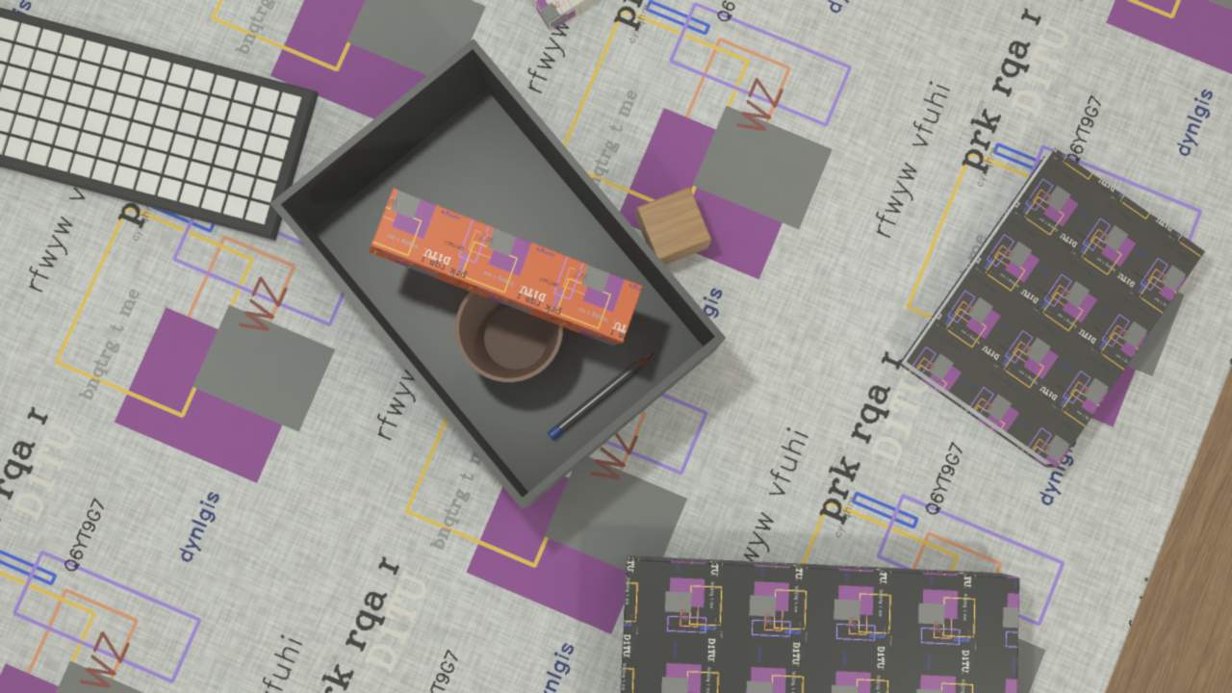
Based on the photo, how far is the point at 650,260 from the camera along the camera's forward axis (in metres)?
1.104

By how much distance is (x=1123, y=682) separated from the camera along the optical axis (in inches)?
82.91

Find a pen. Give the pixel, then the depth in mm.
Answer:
(598, 397), 1199 mm

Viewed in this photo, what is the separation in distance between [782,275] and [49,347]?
616 mm

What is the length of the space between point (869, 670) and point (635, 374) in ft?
0.991

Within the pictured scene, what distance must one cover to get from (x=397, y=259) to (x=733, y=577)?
14.18 inches

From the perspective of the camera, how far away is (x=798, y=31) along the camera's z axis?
1.238m

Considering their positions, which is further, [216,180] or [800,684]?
[216,180]

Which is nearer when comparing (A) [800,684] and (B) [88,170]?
(A) [800,684]

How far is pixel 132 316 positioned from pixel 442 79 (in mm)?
338

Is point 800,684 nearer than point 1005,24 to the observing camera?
Yes

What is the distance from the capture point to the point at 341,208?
1.222 m

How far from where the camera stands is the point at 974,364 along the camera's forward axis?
118.1 cm

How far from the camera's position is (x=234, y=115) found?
47.80 inches

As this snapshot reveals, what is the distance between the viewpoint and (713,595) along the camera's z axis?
1142mm

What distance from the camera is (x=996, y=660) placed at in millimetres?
1138

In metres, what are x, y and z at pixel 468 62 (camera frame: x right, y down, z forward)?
(-0.115, -0.222, 1.134)

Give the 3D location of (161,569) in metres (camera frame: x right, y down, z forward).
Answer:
(-0.375, 0.184, 1.199)

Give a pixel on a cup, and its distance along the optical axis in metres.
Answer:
[504, 339], 1.208 metres
